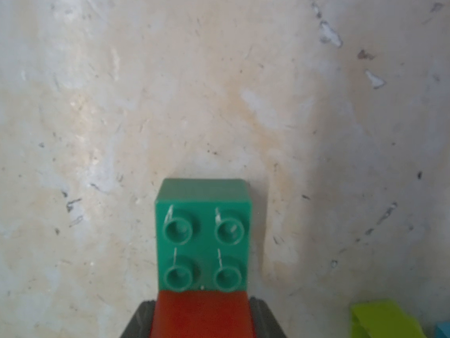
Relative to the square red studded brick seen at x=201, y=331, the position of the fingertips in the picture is higher.
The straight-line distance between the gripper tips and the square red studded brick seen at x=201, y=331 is 2.0 cm.
